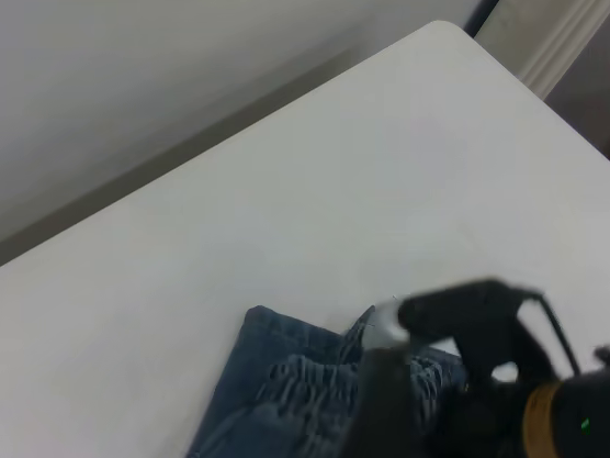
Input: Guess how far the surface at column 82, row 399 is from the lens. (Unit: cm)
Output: 45.6cm
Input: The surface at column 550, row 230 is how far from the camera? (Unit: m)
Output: 0.672m
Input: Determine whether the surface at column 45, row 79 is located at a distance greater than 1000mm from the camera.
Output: nope
